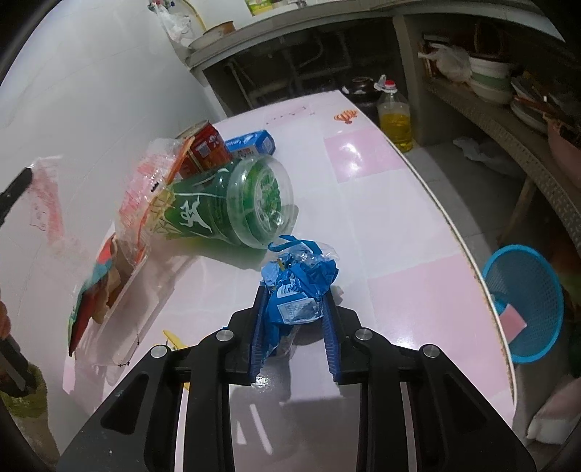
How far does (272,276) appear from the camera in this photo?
11.5 cm

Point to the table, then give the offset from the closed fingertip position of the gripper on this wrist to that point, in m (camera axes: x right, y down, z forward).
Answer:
[399,232], offset (0.075, -0.042, 0.025)

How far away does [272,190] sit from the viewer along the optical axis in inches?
6.56

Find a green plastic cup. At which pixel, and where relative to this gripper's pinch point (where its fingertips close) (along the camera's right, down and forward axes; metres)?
(232,203), offset (-0.043, -0.061, 0.013)

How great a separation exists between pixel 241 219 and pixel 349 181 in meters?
0.114

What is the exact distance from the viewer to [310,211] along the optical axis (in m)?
0.197

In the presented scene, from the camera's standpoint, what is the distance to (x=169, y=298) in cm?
18.9

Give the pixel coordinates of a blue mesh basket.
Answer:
(523, 301)

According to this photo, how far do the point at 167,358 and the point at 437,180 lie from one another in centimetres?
99.6

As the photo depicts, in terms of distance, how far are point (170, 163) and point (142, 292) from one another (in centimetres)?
15.1

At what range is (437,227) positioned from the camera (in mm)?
145

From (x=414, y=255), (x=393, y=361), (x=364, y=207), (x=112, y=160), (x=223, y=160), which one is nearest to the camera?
(x=393, y=361)

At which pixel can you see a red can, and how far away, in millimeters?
(207, 145), 206 millimeters

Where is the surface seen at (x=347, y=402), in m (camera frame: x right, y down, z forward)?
(0.028, 0.090, 0.098)

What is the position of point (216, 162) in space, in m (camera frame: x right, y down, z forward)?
(-0.087, -0.084, 0.220)

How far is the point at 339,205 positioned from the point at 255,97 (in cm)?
161.1

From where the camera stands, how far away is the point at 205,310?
6.58 inches

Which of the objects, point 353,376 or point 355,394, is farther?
point 355,394

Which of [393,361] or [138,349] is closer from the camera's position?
[393,361]

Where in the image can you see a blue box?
[251,143]

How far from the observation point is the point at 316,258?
0.114 m

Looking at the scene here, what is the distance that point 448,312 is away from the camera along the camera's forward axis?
10.8 cm

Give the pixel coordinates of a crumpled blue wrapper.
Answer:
(301, 283)
